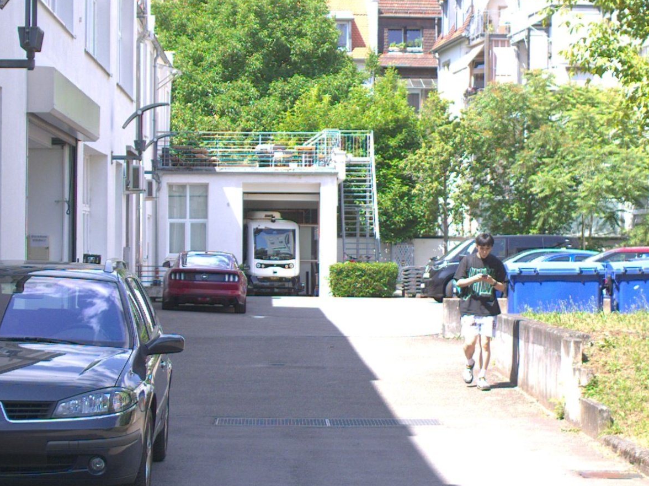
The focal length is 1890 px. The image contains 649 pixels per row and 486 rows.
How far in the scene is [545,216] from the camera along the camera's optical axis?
6709 cm

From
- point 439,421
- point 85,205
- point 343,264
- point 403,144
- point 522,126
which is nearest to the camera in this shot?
point 439,421

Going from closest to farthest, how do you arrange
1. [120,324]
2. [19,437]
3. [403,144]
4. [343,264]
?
[19,437], [120,324], [343,264], [403,144]

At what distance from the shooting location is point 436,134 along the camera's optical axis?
71.6 meters

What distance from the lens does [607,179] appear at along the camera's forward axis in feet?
207

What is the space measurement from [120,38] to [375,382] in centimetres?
1521

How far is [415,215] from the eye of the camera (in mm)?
69738

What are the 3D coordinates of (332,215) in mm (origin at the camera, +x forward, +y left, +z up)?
(70667, -290, 1040)

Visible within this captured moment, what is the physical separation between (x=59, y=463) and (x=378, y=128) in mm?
60793

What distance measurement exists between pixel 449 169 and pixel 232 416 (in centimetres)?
4742

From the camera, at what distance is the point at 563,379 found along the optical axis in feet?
62.5

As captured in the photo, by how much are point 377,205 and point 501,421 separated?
156 ft

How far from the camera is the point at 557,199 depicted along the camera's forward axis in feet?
219

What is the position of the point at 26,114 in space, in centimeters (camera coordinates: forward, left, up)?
(2175, 344, 148)

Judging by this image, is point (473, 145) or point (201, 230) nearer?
point (201, 230)

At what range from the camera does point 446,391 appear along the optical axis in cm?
2116

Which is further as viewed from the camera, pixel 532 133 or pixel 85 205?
pixel 532 133

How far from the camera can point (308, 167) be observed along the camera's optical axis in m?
69.6

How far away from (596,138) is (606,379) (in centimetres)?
4864

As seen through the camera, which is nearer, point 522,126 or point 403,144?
point 522,126

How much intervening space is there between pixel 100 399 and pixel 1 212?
10837 mm

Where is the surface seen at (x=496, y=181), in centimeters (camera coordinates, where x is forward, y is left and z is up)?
(6699, -608, 217)

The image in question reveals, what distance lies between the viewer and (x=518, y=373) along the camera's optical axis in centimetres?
2279
